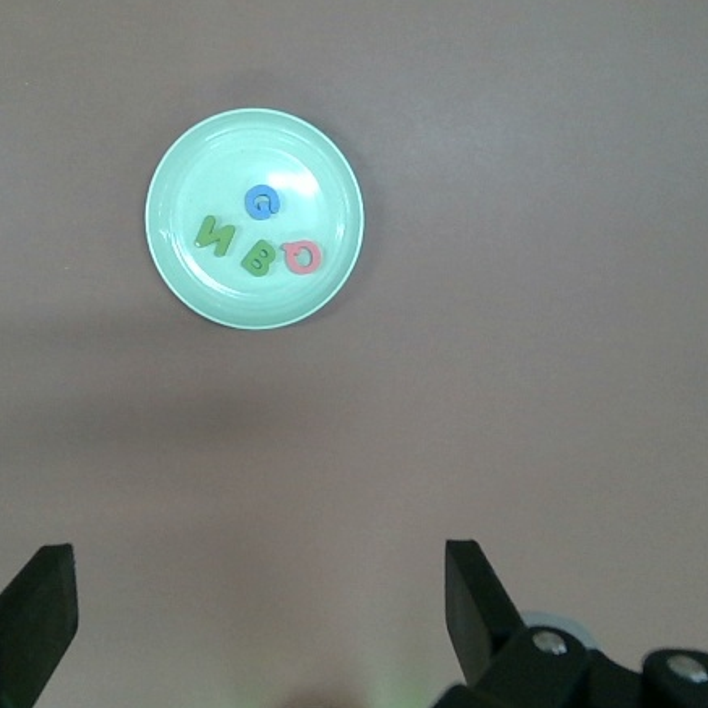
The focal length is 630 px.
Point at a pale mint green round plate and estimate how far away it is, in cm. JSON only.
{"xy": [253, 200], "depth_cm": 58.5}
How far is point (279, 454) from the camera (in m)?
0.630
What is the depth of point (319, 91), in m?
0.571
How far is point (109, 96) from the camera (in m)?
0.576
